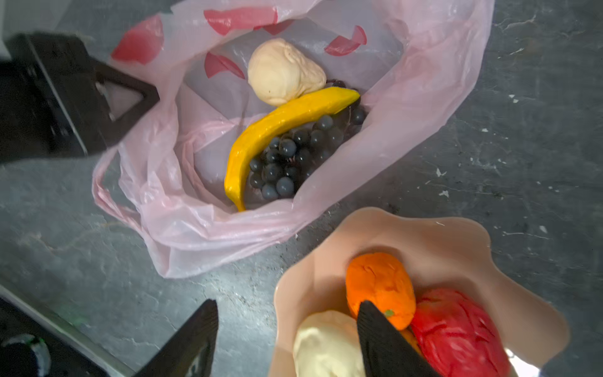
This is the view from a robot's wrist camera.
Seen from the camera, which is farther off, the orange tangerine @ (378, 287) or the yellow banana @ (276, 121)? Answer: the yellow banana
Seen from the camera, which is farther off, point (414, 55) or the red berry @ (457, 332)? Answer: point (414, 55)
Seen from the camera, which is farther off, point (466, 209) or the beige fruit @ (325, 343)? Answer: point (466, 209)
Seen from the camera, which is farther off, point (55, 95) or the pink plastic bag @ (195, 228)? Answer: the pink plastic bag @ (195, 228)
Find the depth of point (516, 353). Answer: roughly 191 millimeters
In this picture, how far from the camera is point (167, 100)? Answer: roughly 226 millimeters
